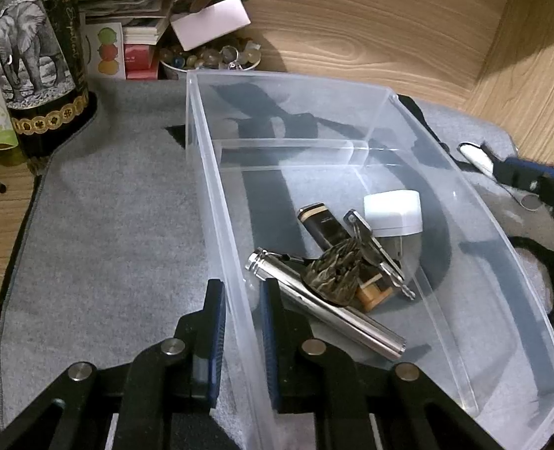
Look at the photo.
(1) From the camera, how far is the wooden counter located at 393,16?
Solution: That's 31.8 cm.
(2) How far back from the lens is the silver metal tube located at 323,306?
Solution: The camera is 15.6 cm from the silver metal tube located at 323,306.
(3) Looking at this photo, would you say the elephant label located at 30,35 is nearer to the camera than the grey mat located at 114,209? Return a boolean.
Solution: True
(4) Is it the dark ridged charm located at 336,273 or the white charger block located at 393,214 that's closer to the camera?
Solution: Looks like the dark ridged charm.
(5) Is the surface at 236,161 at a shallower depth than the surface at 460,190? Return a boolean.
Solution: False
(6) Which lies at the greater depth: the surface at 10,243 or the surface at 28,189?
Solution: The surface at 28,189 is further away.
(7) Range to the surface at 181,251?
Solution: Approximately 17.2 cm.
